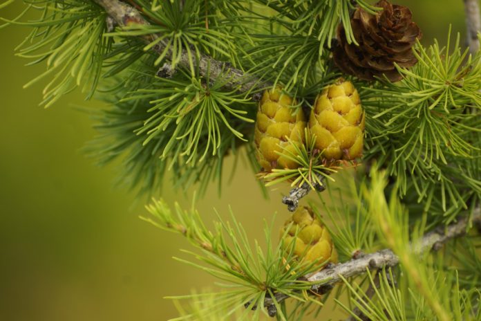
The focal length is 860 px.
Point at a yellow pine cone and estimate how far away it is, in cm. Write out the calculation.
Position in the image: (278, 130)
Endpoints: (276, 167), (280, 89)
Size in the image = √((280 − 276)² + (167 − 89)²) = 78 px
Real size ≈ 2.7 cm
Depth = focal length × real size ÷ size in the image = 860 × 2.7 ÷ 78 = 29.8 cm
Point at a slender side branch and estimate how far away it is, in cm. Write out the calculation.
Position in the image: (301, 194)
Endpoints: (284, 203), (325, 179)
Size in the image = √((325 − 284)² + (203 − 179)²) = 48 px
Real size ≈ 1.6 cm
Depth = focal length × real size ÷ size in the image = 860 × 1.6 ÷ 48 = 28.7 cm
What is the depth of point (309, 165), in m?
0.295
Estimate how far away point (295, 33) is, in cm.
31.3
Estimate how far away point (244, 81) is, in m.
0.308
